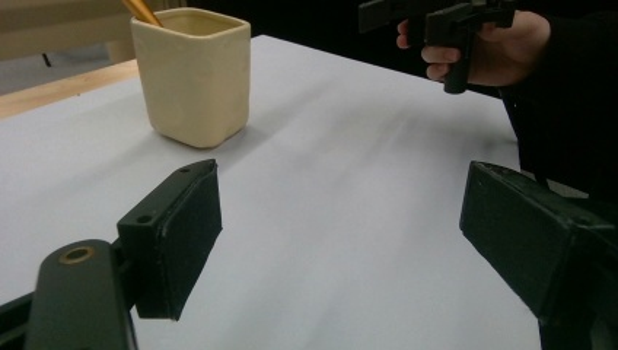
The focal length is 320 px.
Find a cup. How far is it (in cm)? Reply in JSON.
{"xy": [191, 51], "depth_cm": 25.3}
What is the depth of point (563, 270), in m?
0.07
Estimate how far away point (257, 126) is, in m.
0.37
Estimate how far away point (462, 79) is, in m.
0.35
